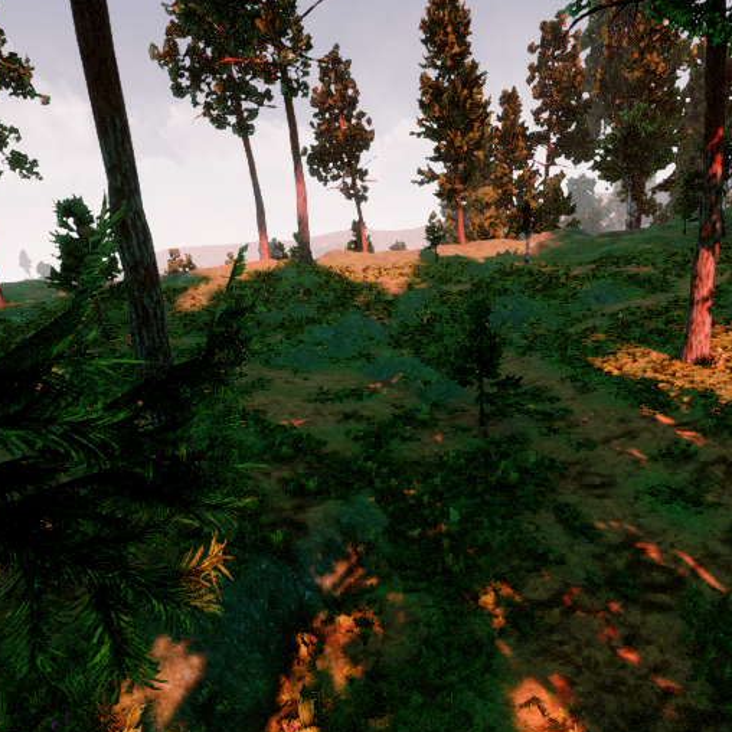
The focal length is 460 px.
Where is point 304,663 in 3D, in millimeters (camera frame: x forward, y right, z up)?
(5966, -829, -4054)

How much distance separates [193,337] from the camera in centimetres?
2416

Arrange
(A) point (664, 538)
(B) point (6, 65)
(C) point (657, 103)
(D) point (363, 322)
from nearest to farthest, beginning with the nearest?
(A) point (664, 538) < (D) point (363, 322) < (B) point (6, 65) < (C) point (657, 103)

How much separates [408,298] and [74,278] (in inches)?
635

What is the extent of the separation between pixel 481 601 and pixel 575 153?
66.1 metres

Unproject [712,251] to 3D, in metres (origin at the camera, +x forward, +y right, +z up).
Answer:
(14.15, 10.55, 3.43)

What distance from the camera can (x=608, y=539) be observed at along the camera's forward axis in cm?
792

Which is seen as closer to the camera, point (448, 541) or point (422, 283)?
point (448, 541)

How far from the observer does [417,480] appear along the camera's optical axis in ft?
34.3

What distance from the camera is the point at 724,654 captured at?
5.55 meters

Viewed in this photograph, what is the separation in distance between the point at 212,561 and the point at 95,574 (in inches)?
16.5

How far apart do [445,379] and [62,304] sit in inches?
1119

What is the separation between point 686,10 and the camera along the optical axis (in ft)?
35.7

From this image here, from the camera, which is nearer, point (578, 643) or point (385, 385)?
point (578, 643)

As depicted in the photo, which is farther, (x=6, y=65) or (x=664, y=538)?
(x=6, y=65)

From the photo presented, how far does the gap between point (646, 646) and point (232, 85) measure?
46342 millimetres

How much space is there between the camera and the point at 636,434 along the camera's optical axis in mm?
11767

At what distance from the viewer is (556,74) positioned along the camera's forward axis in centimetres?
5808

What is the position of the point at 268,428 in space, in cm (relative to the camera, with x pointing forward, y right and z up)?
(1245, -262, -174)

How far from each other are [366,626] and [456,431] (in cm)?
718

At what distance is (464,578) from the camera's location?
282 inches

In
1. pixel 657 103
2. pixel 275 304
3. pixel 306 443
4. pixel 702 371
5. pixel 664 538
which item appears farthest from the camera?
pixel 657 103

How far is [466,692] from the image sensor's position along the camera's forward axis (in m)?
5.24
